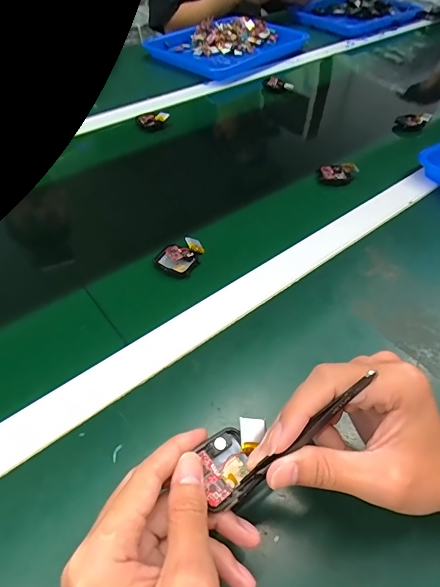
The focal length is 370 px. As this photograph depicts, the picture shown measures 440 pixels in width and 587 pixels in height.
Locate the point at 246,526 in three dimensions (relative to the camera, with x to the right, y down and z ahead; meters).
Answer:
(0.015, 0.137, 0.216)

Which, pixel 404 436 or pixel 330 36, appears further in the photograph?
pixel 330 36

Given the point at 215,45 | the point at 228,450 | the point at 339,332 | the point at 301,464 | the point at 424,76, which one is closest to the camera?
the point at 301,464

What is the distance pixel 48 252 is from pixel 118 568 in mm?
1080

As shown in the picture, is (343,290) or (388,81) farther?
(388,81)

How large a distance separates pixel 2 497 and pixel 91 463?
0.205 feet

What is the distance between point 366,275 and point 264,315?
0.135 meters

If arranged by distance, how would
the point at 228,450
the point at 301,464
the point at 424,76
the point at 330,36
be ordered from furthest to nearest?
the point at 424,76 → the point at 330,36 → the point at 228,450 → the point at 301,464

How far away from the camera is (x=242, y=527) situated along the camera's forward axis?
0.706 ft

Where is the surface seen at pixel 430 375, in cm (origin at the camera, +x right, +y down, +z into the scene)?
(19.2, 7.5, 33.6)

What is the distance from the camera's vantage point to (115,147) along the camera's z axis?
0.686m

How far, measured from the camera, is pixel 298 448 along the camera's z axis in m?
0.205

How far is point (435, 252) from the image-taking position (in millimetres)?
447

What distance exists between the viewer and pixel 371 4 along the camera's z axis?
1020 millimetres

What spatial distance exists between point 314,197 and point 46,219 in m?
0.823

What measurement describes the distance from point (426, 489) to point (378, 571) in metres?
0.091

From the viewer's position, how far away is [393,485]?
191 millimetres

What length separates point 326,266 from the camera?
1.386 ft

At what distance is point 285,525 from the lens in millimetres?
258

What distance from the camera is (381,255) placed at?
431 millimetres

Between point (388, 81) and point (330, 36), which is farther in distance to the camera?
point (388, 81)

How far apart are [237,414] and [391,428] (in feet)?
0.443

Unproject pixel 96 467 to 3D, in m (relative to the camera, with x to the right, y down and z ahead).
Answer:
(-0.094, 0.132, 0.279)
